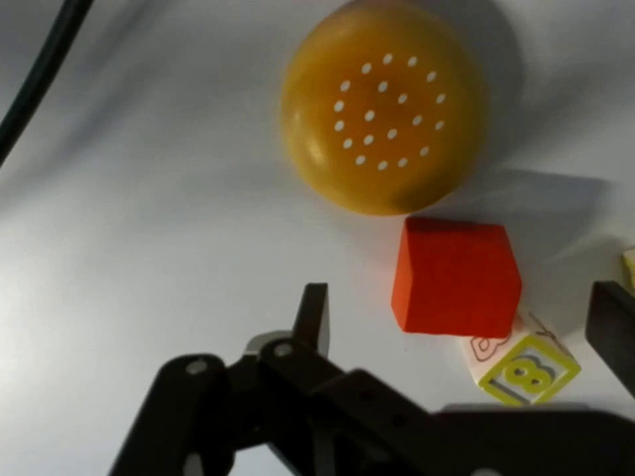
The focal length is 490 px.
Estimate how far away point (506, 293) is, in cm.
17.2
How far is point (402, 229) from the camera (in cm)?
19.5
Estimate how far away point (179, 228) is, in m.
0.19
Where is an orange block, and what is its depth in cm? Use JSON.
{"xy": [462, 278], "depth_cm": 17.2}
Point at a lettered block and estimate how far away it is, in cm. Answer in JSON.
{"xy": [525, 373], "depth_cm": 19.5}
